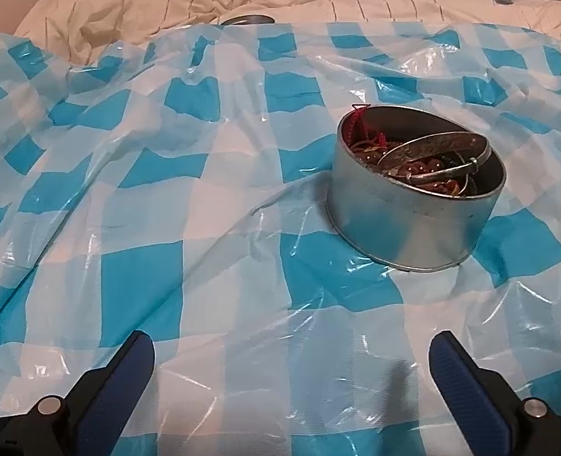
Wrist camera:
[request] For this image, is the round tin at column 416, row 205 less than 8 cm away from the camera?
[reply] Nope
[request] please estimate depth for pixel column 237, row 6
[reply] Pixel column 237, row 6 appears at a camera distance of 63.9 cm.
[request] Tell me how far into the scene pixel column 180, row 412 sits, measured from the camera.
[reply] Relative to the camera, pixel column 180, row 412 sits at a depth of 12.4 cm.
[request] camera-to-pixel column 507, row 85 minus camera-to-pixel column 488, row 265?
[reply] From the viewpoint, pixel column 507, row 85 is farther than pixel column 488, row 265 by approximately 12.7 cm.
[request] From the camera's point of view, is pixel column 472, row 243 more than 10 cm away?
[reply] Yep
